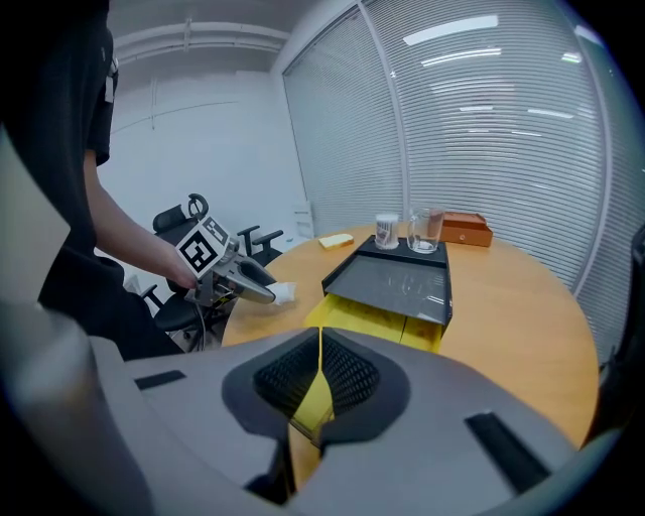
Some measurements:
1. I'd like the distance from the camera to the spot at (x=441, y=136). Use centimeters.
The depth is 54.3 cm.
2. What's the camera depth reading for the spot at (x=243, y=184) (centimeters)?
Its depth is about 141.1 cm.
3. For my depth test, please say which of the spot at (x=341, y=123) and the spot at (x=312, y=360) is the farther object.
Looks like the spot at (x=341, y=123).
